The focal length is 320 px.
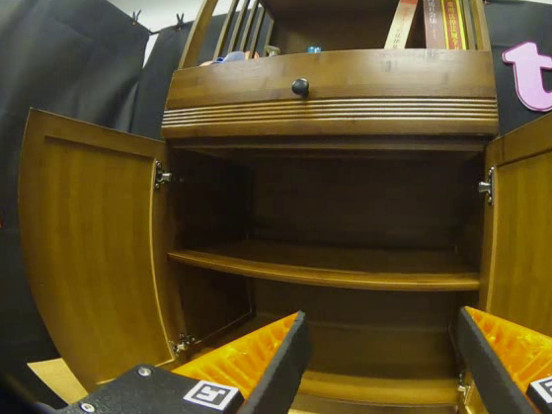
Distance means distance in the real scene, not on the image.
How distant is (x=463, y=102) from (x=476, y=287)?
309mm

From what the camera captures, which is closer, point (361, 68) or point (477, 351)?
point (477, 351)

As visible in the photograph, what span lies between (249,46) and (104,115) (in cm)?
67.2

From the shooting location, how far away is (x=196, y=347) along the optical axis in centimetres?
64.3

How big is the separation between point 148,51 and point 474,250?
57.01 inches

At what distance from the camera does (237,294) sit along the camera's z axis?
85.9 centimetres

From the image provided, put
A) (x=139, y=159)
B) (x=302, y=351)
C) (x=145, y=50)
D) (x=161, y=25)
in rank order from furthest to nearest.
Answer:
(x=161, y=25) → (x=145, y=50) → (x=139, y=159) → (x=302, y=351)

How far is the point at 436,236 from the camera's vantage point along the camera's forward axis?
72.8cm

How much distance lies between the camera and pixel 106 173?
1.475 ft

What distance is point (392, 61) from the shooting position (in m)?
0.39

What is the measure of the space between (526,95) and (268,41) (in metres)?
0.88

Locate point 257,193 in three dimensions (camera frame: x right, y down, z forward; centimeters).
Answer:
(-5.6, -4.4, 93.4)

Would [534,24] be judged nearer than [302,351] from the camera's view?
No

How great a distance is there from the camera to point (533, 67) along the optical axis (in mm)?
676

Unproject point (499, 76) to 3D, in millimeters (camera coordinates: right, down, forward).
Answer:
(692, -470, 739)

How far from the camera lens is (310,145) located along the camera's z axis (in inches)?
17.52

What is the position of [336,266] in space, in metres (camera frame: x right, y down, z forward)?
(0.101, 0.120, 0.542)

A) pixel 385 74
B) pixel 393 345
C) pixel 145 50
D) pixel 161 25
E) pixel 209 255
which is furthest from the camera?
pixel 161 25

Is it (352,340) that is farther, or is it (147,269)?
(352,340)

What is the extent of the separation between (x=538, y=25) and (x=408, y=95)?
3.114 feet

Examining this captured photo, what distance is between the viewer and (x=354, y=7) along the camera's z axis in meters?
0.77

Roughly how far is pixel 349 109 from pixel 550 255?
0.33m

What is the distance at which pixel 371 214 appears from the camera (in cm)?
80.1
